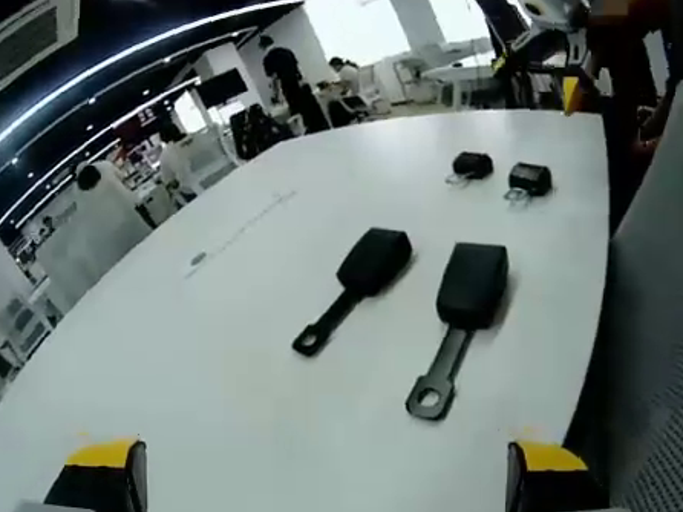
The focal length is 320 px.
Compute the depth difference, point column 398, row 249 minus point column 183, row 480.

~11.6 centimetres

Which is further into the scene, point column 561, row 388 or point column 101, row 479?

point column 561, row 388

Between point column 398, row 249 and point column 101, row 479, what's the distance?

~31.6 centimetres

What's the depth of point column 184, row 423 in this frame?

~28.1 centimetres

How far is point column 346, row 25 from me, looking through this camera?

~438.2 centimetres

